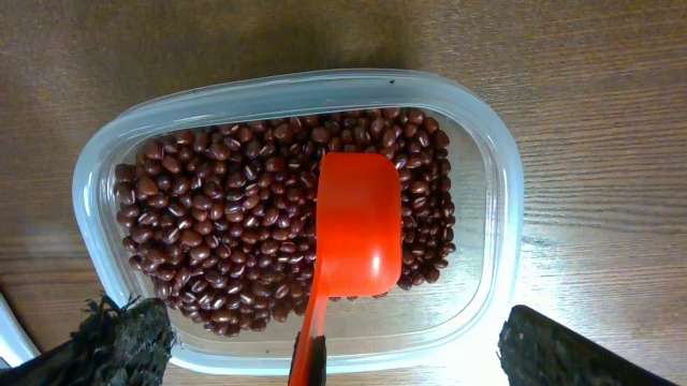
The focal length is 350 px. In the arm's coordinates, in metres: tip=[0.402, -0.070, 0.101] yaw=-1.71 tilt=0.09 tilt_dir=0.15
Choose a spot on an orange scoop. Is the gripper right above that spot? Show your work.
Orange scoop: at (359, 189)
Where the gripper would land: (342, 261)
Error right in the image ≈ 0.005 m
Error up in the image ≈ 0.024 m
Image right, in the arm's axes = (cos(yaw), sin(yaw)) = (cos(-1.71), sin(-1.71)) = (-0.139, -0.990)
Image up, in the arm's axes = (-sin(yaw), cos(yaw)) = (0.990, -0.139)
Move = error right × image right + error up × image up = 0.005 × (-0.139, -0.990) + 0.024 × (0.990, -0.139) = (0.023, -0.008) m
Target = tip + move = (0.402, -0.070) + (0.023, -0.008) = (0.425, -0.078) m
Length of the move = √(0.023² + (-0.008)²) = 0.024 m
Lined up (within 0.02 m)? 0.024 ≥ 0.02, so no
